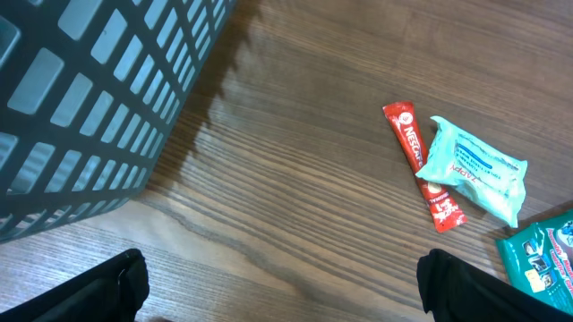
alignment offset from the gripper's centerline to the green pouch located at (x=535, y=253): Right: 26.9 centimeters; down: 15.5 centimeters.
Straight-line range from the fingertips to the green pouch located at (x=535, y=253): 35.3 centimeters.
